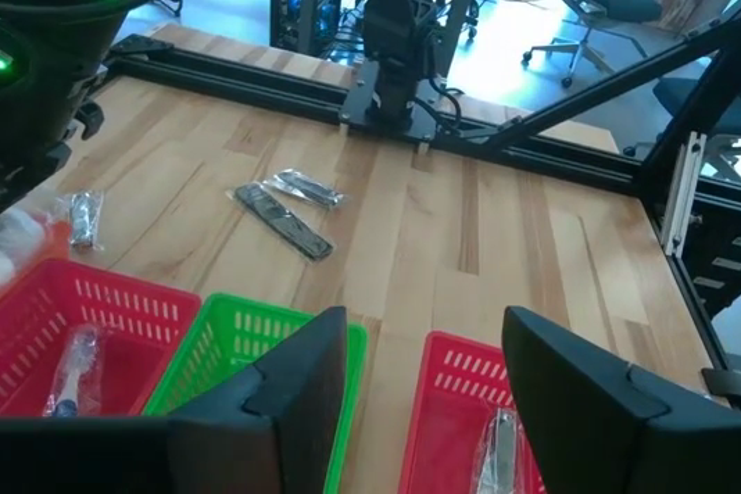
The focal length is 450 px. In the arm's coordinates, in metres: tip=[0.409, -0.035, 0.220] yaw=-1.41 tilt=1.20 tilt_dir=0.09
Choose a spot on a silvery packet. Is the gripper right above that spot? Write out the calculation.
Silvery packet: at (308, 189)
Where the gripper would land: below the image
Offset right in the image ≈ -0.066 m
Offset up in the image ≈ 0.341 m
Image right, in the arm's axes = (cos(yaw), sin(yaw)) = (cos(-1.41), sin(-1.41)) = (0.160, -0.987)
Image up, in the arm's axes = (-sin(yaw), cos(yaw)) = (0.987, 0.160)
Move = offset right · image right + offset up · image up = -0.066 · (0.160, -0.987) + 0.341 · (0.987, 0.160) = (0.326, 0.120) m
New position = tip + move = (0.409, -0.035) + (0.326, 0.120) = (0.735, 0.085) m
Length of the move = √(0.326² + 0.120²) = 0.347 m
Lined up (within 0.02 m)? 0.347 ≥ 0.02, so no
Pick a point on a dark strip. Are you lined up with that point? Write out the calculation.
Dark strip: at (285, 222)
Where the gripper would land: below the image
Offset right in the image ≈ -0.081 m
Offset up in the image ≈ 0.286 m
Image right, in the arm's axes = (cos(yaw), sin(yaw)) = (cos(-1.41), sin(-1.41)) = (0.160, -0.987)
Image up, in the arm's axes = (-sin(yaw), cos(yaw)) = (0.987, 0.160)
Move = offset right · image right + offset up · image up = -0.081 · (0.160, -0.987) + 0.286 · (0.987, 0.160) = (0.269, 0.126) m
New position = tip + move = (0.409, -0.035) + (0.269, 0.126) = (0.678, 0.091) m
Length of the move = √(0.269² + 0.126²) = 0.297 m
Lined up (within 0.02 m)? 0.297 ≥ 0.02, so no
